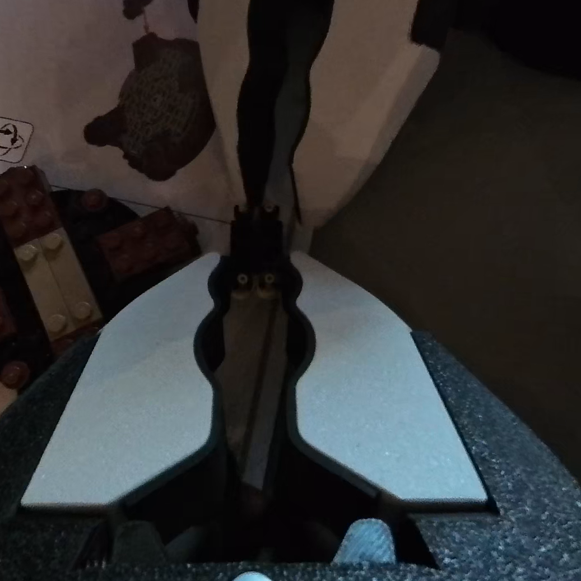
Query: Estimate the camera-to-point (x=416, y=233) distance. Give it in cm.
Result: 15.7
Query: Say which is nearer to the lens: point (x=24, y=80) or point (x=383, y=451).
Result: point (x=383, y=451)
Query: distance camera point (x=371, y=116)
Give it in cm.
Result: 10.9
